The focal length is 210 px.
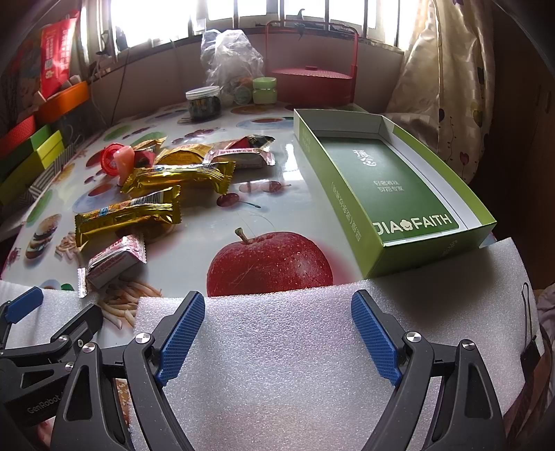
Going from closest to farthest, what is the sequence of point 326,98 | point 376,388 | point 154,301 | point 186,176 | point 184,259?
point 376,388 → point 154,301 → point 184,259 → point 186,176 → point 326,98

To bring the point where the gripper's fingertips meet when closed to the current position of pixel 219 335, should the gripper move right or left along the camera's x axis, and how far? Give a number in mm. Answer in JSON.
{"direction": "left", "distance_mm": 33}

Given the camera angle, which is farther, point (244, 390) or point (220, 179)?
point (220, 179)

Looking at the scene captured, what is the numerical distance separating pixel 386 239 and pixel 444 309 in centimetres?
7.3

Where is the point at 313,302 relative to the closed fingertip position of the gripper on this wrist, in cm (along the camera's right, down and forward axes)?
(2.0, 0.3, -1.0)

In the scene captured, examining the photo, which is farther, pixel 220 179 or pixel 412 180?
pixel 412 180

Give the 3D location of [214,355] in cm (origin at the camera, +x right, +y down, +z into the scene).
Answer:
(-3.4, 6.5, 9.9)

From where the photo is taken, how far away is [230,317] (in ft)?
0.38

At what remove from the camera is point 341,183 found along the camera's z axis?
150 mm

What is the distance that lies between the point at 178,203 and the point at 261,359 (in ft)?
0.46

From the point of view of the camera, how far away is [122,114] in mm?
493

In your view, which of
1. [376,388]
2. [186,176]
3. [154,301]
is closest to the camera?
[376,388]

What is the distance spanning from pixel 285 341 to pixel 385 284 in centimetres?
7.4

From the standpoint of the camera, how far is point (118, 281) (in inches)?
5.21

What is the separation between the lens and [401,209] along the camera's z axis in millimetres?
175

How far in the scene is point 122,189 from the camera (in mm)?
194

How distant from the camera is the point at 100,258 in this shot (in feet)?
0.41

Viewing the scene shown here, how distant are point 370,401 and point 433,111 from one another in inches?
29.83

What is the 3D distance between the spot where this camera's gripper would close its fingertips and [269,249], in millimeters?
36

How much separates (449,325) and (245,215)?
0.18 m

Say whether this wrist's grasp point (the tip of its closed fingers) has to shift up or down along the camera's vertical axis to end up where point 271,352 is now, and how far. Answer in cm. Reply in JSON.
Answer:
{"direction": "down", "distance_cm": 2.5}

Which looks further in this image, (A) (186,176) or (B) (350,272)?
(A) (186,176)

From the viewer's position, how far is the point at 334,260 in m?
0.14

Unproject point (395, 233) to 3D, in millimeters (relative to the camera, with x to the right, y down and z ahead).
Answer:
(98, -2, 156)

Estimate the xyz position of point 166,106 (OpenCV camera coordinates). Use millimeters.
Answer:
(-340, -399, 505)

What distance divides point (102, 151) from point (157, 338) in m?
0.29

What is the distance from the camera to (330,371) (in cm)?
9.2
